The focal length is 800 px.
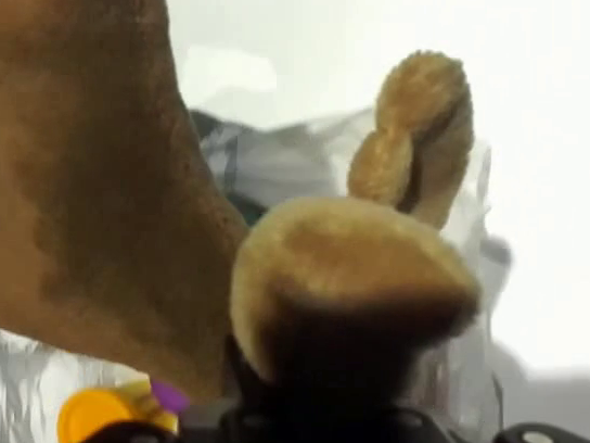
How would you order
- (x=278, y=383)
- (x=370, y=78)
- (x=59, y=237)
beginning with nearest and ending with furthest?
(x=278, y=383)
(x=59, y=237)
(x=370, y=78)

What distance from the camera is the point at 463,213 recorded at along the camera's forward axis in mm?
362

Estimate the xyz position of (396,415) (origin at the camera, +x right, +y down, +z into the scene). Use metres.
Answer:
(0.016, 0.032, 0.134)

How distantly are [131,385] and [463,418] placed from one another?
16.8 centimetres

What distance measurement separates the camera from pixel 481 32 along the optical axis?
0.38 meters

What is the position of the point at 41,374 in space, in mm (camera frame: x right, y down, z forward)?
(-155, 94, 469)

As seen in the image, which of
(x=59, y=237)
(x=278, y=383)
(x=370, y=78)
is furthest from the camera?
(x=370, y=78)

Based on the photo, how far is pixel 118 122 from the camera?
0.557 feet

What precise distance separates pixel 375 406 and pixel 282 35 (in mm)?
301

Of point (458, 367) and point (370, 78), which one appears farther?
point (370, 78)

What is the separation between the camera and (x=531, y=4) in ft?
1.23

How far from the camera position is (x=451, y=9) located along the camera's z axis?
0.38 meters

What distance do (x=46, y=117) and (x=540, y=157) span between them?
26.2 centimetres

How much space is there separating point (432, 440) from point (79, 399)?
1.038ft

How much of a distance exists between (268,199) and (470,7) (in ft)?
0.40

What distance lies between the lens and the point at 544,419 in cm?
38.1

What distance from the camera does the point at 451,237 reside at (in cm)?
36.8

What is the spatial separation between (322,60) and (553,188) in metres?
0.12

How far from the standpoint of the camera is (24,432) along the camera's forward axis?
0.45 metres

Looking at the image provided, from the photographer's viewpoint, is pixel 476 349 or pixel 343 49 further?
pixel 343 49

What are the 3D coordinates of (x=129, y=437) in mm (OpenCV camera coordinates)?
(-25, 32, 116)

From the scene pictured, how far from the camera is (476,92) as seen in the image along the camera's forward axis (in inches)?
15.06

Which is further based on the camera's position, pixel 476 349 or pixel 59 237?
pixel 476 349
